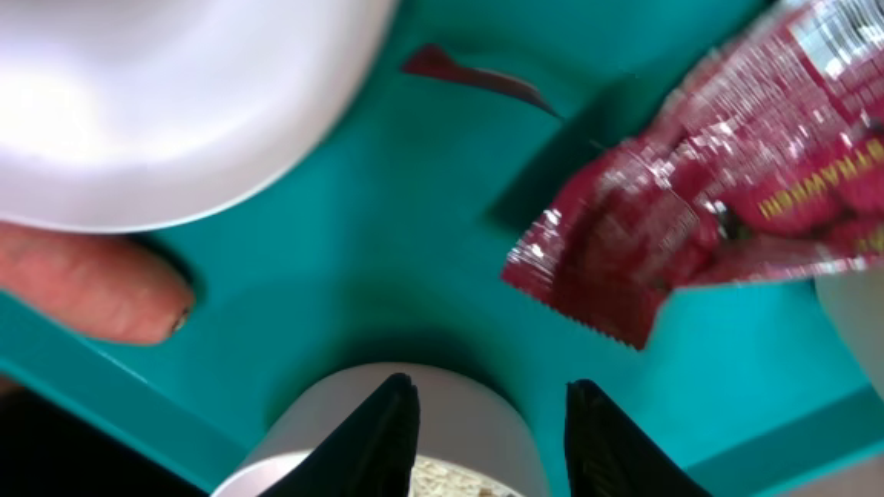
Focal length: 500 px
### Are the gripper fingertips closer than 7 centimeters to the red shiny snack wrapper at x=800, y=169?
No

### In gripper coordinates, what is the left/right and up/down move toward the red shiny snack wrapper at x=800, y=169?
7.8 centimeters to the right, then 2.9 centimeters up

